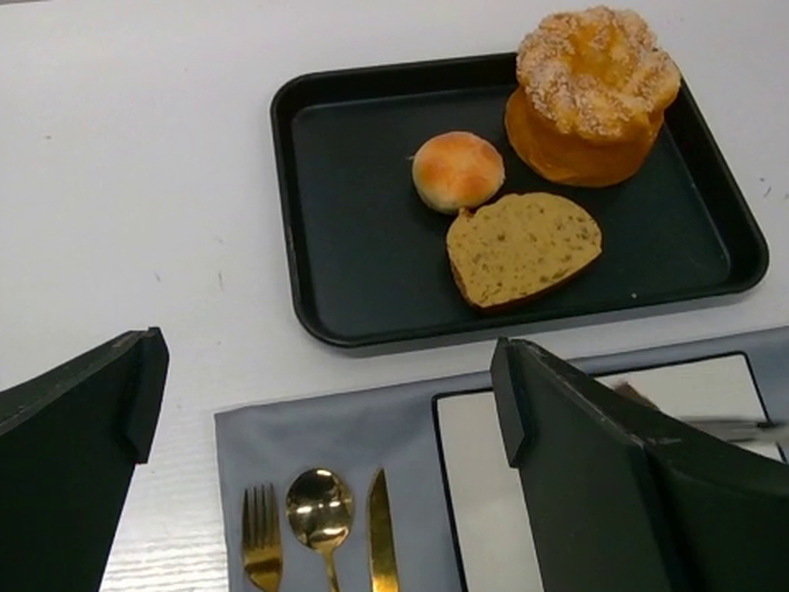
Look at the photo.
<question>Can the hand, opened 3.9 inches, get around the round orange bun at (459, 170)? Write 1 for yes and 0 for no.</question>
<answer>1</answer>
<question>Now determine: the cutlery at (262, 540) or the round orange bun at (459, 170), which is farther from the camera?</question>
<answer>The round orange bun.</answer>
